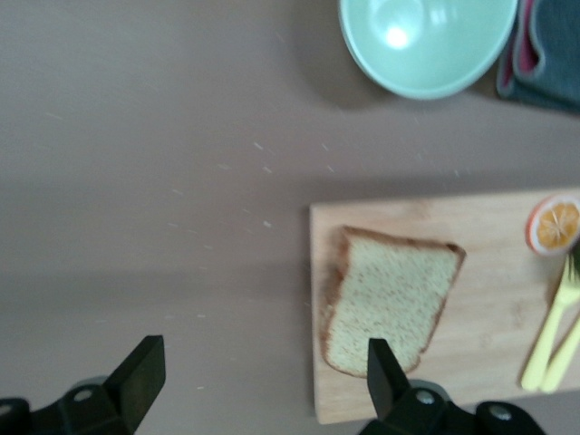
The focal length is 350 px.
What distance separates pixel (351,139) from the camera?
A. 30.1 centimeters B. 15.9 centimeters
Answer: A. 30.1 centimeters
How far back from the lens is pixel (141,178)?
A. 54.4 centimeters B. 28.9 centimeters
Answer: B. 28.9 centimeters
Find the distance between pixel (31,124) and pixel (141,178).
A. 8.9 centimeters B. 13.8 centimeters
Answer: A. 8.9 centimeters
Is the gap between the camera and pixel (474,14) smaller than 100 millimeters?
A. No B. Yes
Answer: A. No
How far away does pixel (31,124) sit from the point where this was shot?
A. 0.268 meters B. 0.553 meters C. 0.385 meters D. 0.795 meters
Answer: A. 0.268 meters
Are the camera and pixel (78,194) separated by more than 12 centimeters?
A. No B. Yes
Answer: B. Yes
